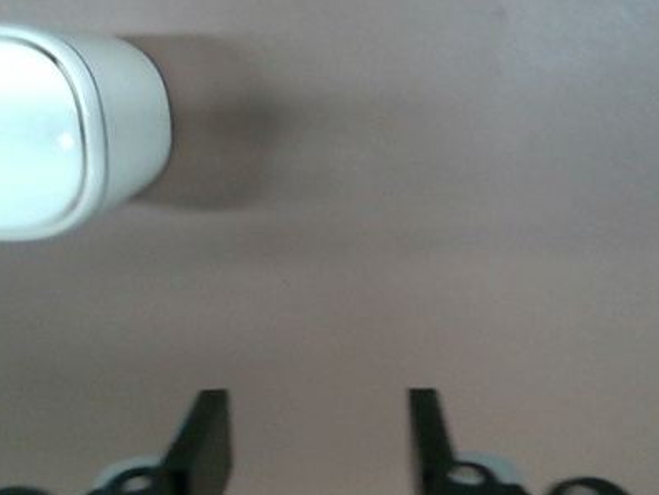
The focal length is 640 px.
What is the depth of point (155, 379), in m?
0.566
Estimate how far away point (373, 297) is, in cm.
52.7
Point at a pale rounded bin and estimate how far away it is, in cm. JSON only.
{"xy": [29, 129], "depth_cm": 37.8}
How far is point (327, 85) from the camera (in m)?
0.493
